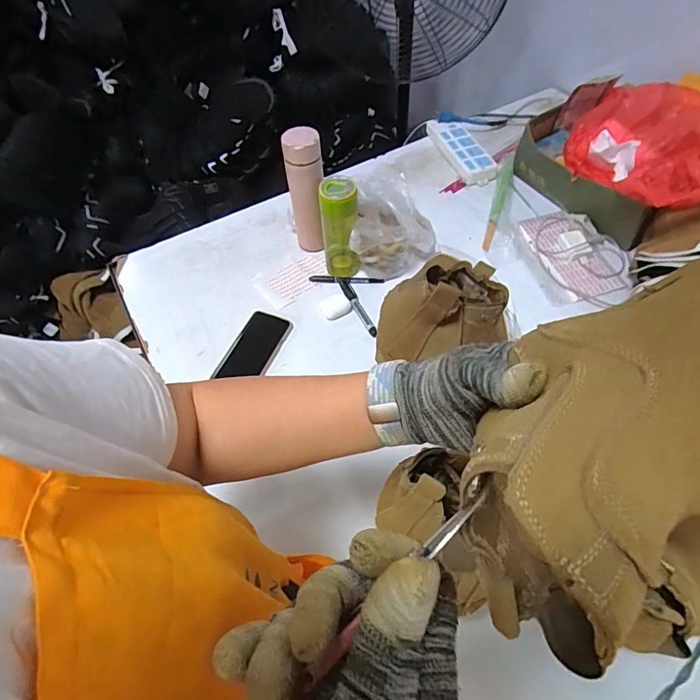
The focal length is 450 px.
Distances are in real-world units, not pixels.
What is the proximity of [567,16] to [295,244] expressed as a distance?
41.84 inches

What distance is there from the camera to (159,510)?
0.836 ft

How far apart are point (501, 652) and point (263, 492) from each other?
357mm

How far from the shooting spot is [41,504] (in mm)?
193

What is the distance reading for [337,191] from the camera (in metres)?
0.750

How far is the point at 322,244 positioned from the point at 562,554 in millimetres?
827

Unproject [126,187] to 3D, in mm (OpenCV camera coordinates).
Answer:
(-785, -569, 1591)

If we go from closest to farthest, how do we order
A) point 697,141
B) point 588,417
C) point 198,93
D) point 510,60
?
point 588,417 < point 697,141 < point 510,60 < point 198,93

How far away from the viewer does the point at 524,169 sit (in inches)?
40.39

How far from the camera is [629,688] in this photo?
20.21 inches

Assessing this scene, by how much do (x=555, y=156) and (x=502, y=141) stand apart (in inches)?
10.97

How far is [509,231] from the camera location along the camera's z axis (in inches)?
36.45

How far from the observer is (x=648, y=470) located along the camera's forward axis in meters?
0.191

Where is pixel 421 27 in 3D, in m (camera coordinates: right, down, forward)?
(0.207, -0.933, 1.311)

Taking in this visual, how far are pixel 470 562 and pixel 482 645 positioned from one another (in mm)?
195

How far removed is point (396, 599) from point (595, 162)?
3.080 feet

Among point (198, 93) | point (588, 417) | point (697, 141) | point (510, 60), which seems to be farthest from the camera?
point (198, 93)

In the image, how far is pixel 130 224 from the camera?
5.230ft

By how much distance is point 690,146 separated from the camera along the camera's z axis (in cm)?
83.4

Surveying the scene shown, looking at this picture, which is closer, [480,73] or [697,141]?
[697,141]

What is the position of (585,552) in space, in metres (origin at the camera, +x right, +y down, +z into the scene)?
(0.087, 0.075, 0.168)

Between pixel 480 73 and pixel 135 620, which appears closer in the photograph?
pixel 135 620

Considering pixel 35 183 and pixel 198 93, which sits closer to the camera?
pixel 35 183
